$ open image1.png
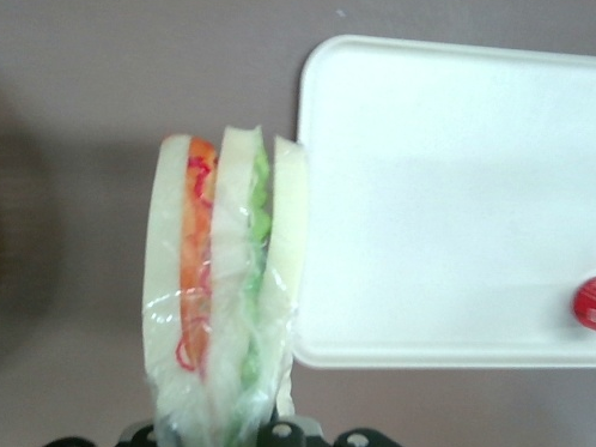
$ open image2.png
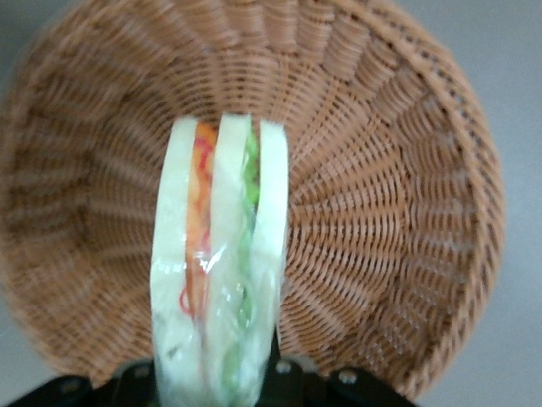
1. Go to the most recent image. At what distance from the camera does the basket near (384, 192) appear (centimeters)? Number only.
24.5
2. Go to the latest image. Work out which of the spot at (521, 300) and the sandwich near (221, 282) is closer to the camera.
sandwich near (221, 282)
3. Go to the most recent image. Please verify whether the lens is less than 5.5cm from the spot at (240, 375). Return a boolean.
False
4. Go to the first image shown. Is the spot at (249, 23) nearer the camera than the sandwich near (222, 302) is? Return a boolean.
False
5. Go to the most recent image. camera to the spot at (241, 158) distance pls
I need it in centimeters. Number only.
12.7
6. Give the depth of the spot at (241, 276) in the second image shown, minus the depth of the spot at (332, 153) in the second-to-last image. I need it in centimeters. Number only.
-25.1
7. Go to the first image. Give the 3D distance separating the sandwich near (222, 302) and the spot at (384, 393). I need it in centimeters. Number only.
35.8
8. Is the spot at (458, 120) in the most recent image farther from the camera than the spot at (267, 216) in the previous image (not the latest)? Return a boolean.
True
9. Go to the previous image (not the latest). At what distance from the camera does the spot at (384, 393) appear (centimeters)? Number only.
43.0
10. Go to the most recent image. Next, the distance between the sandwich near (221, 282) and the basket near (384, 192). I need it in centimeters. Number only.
16.0
